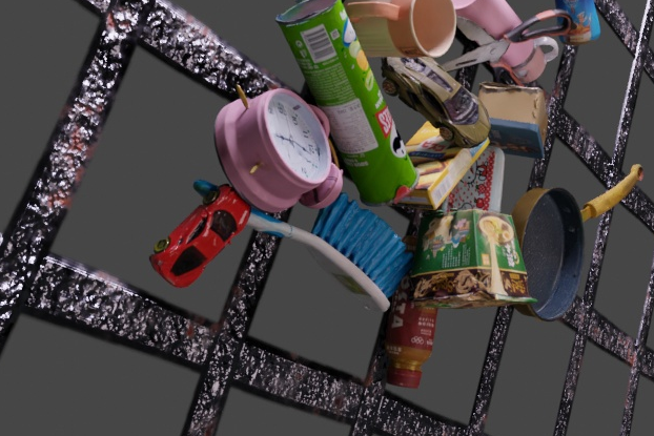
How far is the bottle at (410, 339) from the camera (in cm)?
115.5
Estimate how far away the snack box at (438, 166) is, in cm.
115.7
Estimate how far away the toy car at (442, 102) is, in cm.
114.7
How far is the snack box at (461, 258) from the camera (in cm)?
111.1
